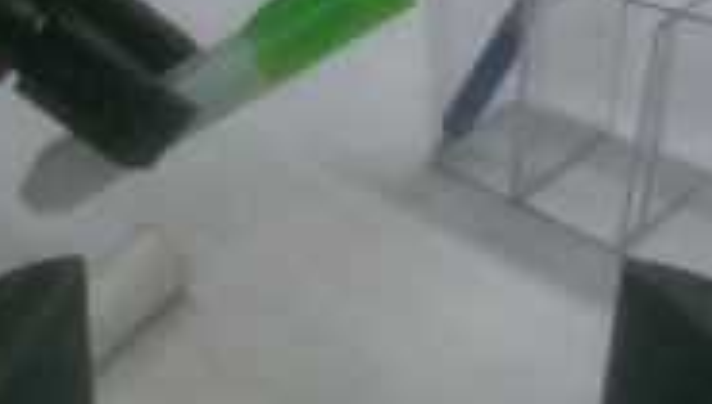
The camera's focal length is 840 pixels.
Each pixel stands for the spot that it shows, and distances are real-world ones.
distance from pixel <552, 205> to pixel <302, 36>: 5 inches
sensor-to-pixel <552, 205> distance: 11 inches
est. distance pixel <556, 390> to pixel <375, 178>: 5 inches
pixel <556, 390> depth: 9 inches
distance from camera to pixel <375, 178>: 13 inches
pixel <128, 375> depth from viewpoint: 10 inches
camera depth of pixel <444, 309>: 10 inches
